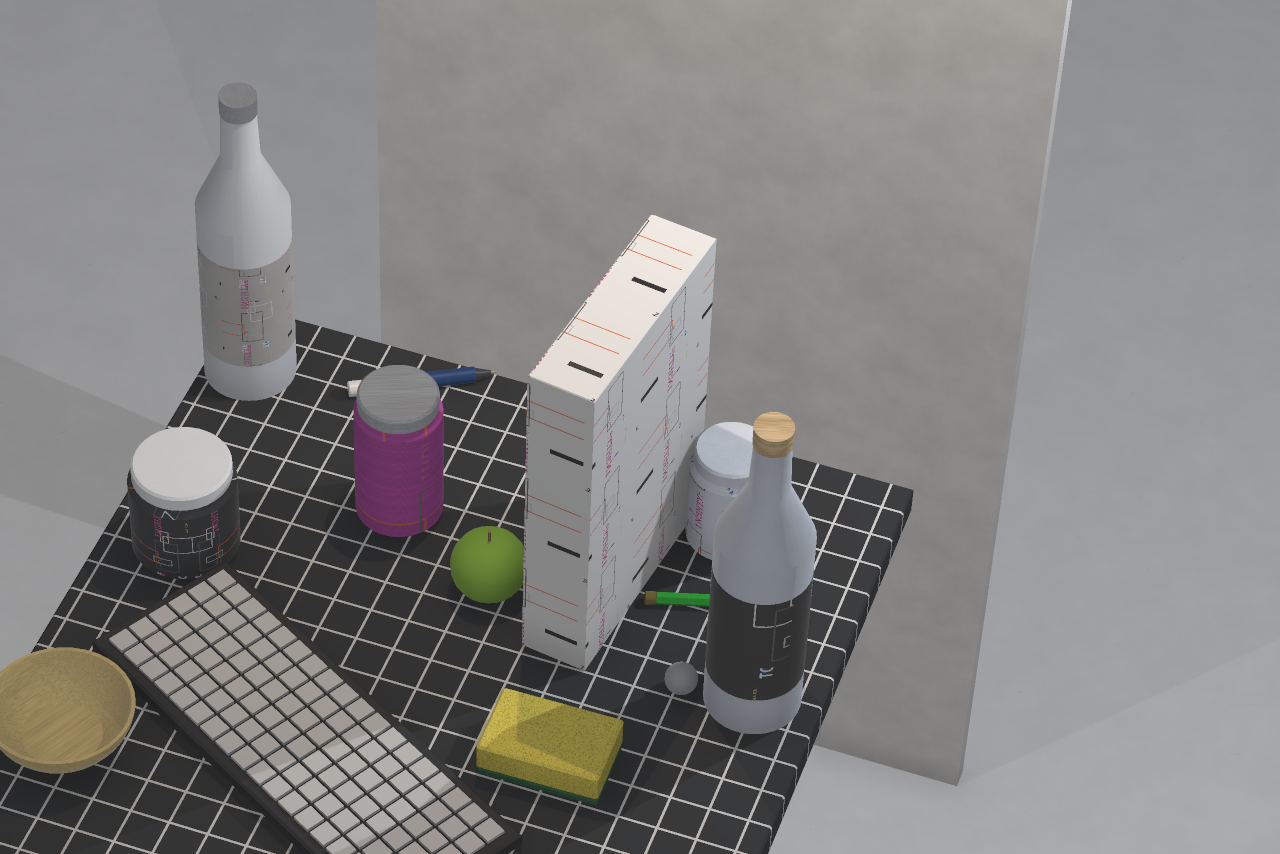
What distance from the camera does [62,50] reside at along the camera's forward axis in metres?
4.869

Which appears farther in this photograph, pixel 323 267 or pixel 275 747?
pixel 323 267

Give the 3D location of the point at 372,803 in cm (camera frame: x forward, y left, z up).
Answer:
(311.9, 20.0, -28.1)

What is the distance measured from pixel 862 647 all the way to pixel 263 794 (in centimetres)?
106.0

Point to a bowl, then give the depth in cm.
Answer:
(63, 709), 318.8 cm

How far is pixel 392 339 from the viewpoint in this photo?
3.981m

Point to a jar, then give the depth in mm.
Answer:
(183, 503), 3223 mm

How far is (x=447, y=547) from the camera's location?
3.321 m

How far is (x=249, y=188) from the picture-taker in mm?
3277

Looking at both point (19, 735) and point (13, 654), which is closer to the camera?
point (19, 735)

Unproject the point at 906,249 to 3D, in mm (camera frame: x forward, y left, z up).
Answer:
(3672, -234, 156)

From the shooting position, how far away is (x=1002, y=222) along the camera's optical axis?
361.1 centimetres

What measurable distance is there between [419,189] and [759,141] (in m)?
0.359

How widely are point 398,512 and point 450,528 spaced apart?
5.6cm

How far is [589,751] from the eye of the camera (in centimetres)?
314.2

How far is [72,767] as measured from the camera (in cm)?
311.4

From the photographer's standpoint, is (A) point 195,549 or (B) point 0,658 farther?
(B) point 0,658

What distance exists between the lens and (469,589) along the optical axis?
10.674ft

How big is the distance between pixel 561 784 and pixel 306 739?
0.197 m
